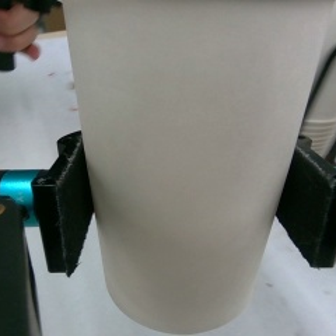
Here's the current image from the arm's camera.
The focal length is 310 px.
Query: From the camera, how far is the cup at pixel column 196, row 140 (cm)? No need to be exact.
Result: approximately 7 cm
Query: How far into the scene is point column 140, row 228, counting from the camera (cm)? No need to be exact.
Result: approximately 8 cm
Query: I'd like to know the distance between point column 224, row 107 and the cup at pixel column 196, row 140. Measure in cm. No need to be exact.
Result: approximately 1 cm
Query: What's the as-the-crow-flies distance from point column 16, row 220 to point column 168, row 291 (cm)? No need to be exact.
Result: approximately 5 cm
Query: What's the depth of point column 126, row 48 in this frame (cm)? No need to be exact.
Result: approximately 6 cm
